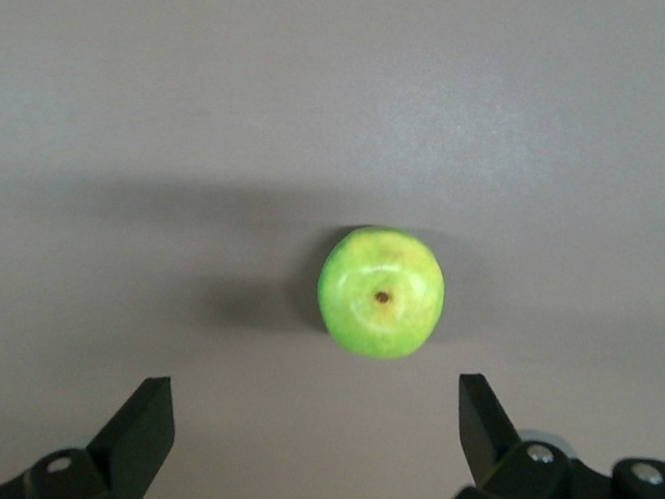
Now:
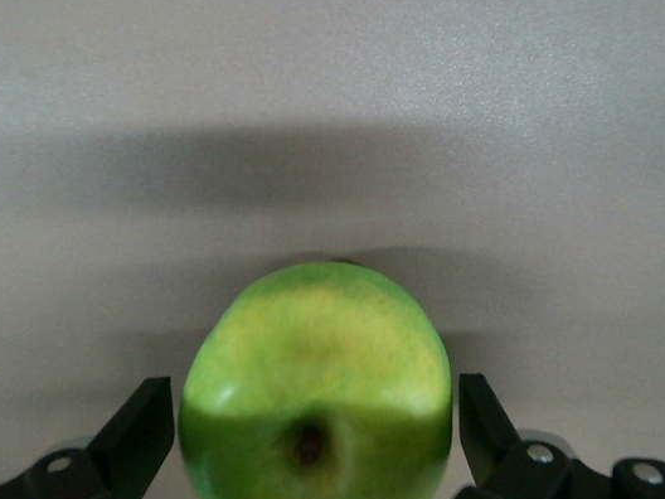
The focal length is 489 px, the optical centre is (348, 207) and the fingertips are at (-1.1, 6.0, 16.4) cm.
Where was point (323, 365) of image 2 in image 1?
[395, 259]
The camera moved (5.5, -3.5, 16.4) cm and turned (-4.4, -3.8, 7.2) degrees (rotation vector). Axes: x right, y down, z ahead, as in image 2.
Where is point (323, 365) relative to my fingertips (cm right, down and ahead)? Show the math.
Match in image 1: (395, 259)
Lens distortion: small
Without the rotation = (395, 259) rotated by (4.4, 3.8, -7.2) degrees = (431, 213)
Shift in y = 213 - 365 = -152 px
Pixels from centre = 213 - 207 = 6 px
Depth = (focal length * move down - pixels from centre * move ahead) / shift = (489 * (-3.5) - 6 * 16.4) / (-152) = (-1711.5 - 98.4) / (-152) = -1809.9 / (-152) = 11.9 cm
Right of the camera = (x - centre x) * depth / focal length = (323 - 348) * 11.9 / 489 = -0.6 cm
Down from the camera = (y - centre y) * depth / focal length = (365 - 207) * 11.9 / 489 = 3.8 cm
From the fingertips = (right, down, depth) - fingertips = (-0.6, 3.8, 11.9) - (-1.1, 6.0, 16.4) = (0.5, -2.2, -4.5) cm
Between the fingers? no
